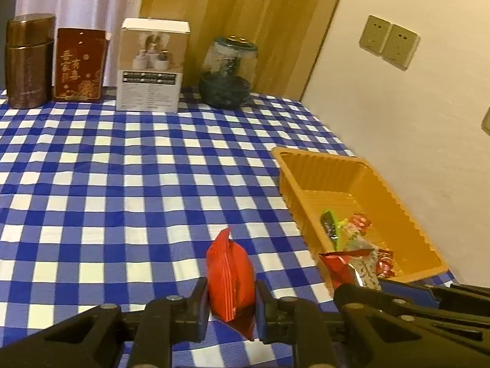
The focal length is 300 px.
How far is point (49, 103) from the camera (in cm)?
53.8
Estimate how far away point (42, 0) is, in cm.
95.8
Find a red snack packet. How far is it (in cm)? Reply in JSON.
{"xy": [231, 276], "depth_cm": 12.8}
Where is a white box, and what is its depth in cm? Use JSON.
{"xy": [152, 46], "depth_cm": 50.6}
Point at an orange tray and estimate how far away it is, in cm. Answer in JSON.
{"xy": [317, 182], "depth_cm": 51.9}
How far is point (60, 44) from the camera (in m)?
0.47
